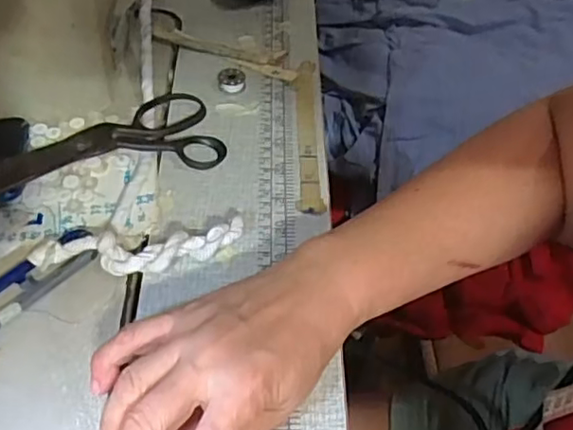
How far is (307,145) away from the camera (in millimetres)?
437

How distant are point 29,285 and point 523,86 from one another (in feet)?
1.582

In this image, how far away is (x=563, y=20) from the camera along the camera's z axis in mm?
620

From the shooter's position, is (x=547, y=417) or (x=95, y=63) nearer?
(x=547, y=417)

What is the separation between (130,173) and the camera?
0.408 m

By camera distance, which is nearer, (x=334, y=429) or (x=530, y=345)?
(x=334, y=429)

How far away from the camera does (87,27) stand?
16.07 inches

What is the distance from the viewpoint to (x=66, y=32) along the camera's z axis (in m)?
0.393

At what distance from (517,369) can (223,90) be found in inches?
12.71

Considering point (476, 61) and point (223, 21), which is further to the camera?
point (476, 61)

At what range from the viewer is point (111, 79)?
17.54 inches

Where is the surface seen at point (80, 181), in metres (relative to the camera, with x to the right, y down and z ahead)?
(-0.132, -0.022, 0.398)

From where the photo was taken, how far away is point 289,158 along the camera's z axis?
1.402 ft

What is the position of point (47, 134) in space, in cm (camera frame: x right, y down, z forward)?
(-16.2, -5.5, 42.0)

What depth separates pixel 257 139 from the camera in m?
0.437

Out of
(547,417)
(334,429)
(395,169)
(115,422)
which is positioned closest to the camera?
(115,422)

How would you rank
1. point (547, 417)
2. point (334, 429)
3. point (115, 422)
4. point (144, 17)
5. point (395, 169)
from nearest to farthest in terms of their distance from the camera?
point (115, 422) → point (334, 429) → point (547, 417) → point (144, 17) → point (395, 169)

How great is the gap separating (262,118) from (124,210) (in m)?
0.129

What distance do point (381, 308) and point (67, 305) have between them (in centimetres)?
17.2

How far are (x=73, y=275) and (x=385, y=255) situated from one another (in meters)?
0.176

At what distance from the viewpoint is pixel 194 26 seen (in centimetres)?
52.6

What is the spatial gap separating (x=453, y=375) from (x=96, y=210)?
32.2 centimetres

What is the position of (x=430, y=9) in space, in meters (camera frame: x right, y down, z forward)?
(0.156, -0.222, 0.672)
